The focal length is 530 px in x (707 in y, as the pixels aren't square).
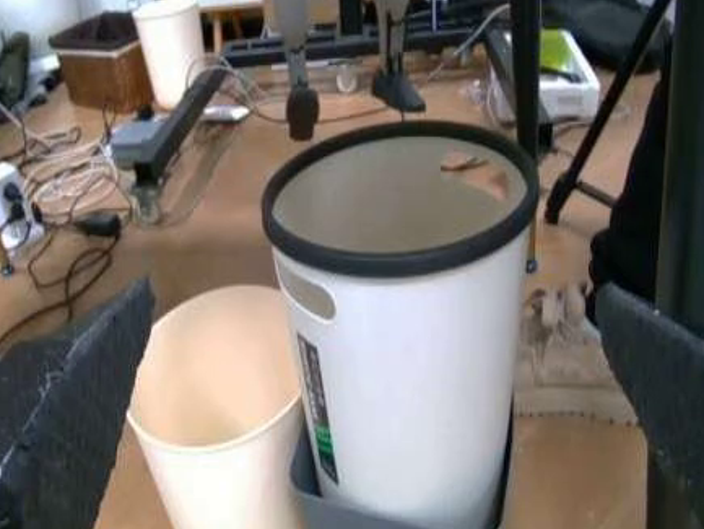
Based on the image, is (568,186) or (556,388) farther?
(568,186)

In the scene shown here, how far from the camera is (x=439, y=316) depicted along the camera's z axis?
0.370 meters

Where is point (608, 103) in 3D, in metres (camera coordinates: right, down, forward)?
(0.488, -0.230, 1.041)

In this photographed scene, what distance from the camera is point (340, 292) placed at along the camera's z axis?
37.4 cm

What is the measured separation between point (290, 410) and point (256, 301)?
0.180 metres

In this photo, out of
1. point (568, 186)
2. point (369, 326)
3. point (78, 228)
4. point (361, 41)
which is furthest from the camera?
point (361, 41)

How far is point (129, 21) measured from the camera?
227.7cm

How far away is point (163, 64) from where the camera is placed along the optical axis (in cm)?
188.5

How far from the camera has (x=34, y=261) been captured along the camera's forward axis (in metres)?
1.305

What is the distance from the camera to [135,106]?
202.7 cm

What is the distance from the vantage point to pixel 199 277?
1.197m

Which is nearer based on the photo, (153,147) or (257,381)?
(257,381)

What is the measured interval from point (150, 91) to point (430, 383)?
196.3cm

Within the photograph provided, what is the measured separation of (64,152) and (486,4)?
1.584 metres

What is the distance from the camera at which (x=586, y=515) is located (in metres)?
0.706

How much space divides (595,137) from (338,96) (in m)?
1.017

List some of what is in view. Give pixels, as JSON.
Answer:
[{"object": "cream bin", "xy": [218, 441]}]

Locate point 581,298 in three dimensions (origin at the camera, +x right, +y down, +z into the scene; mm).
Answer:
(339, 38, 801)
